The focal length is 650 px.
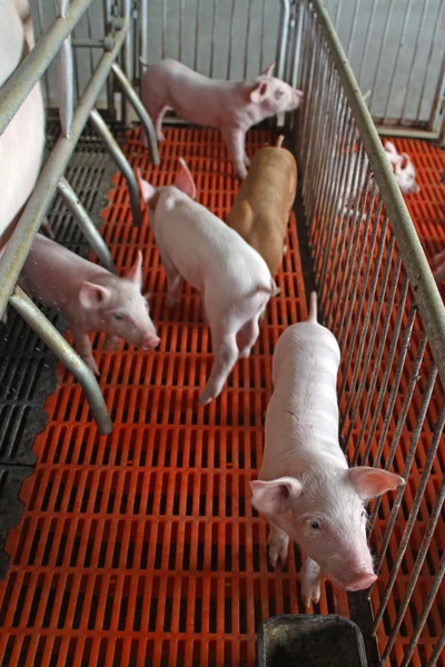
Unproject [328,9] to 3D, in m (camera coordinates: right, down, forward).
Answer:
(0.85, -2.59, 5.16)

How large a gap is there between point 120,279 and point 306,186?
1.34 meters

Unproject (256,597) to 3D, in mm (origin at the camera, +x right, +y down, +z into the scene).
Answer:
(93, 724, 1770)

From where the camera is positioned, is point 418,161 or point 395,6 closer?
point 418,161

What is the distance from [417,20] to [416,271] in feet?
18.4

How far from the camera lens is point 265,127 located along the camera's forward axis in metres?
3.91

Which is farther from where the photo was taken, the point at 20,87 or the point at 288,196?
the point at 288,196

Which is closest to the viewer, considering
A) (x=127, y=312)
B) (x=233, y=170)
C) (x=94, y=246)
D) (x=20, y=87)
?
(x=20, y=87)

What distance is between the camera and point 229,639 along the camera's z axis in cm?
165

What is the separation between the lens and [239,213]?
2.58 meters

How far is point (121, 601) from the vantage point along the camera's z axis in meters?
1.75

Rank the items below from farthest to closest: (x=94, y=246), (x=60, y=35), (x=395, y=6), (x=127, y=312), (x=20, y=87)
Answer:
1. (x=395, y=6)
2. (x=94, y=246)
3. (x=127, y=312)
4. (x=60, y=35)
5. (x=20, y=87)

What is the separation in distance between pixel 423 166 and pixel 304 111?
770 mm

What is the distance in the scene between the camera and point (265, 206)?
261cm

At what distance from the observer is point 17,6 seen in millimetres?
2125

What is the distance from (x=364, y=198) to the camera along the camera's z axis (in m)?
1.97

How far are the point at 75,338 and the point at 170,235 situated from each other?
0.53 meters

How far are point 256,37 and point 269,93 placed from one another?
2611mm

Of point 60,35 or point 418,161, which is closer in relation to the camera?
point 60,35

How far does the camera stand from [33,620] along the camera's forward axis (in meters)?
1.70

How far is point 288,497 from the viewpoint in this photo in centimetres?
143

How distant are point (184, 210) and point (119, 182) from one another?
1.00m

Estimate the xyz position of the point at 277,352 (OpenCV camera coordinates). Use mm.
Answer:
(171, 60, 2002)
